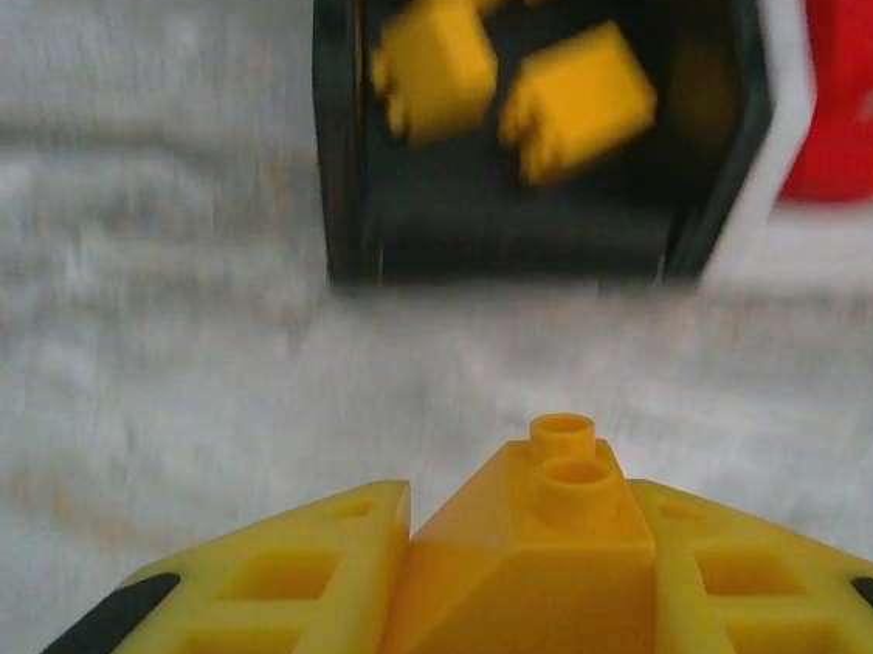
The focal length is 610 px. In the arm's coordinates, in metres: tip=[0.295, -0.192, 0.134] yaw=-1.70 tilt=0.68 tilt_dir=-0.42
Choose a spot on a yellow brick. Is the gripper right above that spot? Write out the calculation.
Yellow brick: pixel (543, 535)
Going straight down, the gripper lands at: (512, 516)
Offset right in the picture ≈ -0.002 m
Offset up in the picture ≈ 0.003 m
Picture right, in the arm's axes = (cos(yaw), sin(yaw)) = (cos(-1.70), sin(-1.70)) = (-0.129, -0.992)
Picture up, in the arm's axes = (-sin(yaw), cos(yaw)) = (0.992, -0.129)
Move = offset right · picture right + offset up · picture up = -0.002 · (-0.129, -0.992) + 0.003 · (0.992, -0.129) = (0.003, 0.002) m
New position = tip + move = (0.295, -0.192) + (0.003, 0.002) = (0.298, -0.190) m
Length of the move = √(0.003² + 0.002²) = 0.004 m
Lined up (within 0.02 m)? 0.004 < 0.02, so yes
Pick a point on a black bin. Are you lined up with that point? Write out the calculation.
Black bin: pixel (345, 148)
Going straight down, the gripper lands at: (512, 516)
Offset right in the picture ≈ -0.030 m
Offset up in the picture ≈ 0.078 m
Picture right, in the arm's axes = (cos(yaw), sin(yaw)) = (cos(-1.70), sin(-1.70)) = (-0.129, -0.992)
Picture up, in the arm's axes = (-sin(yaw), cos(yaw)) = (0.992, -0.129)
Move = offset right · picture right + offset up · picture up = -0.030 · (-0.129, -0.992) + 0.078 · (0.992, -0.129) = (0.081, 0.020) m
New position = tip + move = (0.295, -0.192) + (0.081, 0.020) = (0.376, -0.172) m
Length of the move = √(0.081² + 0.020²) = 0.083 m
Lined up (within 0.02 m)? 0.083 ≥ 0.02, so no
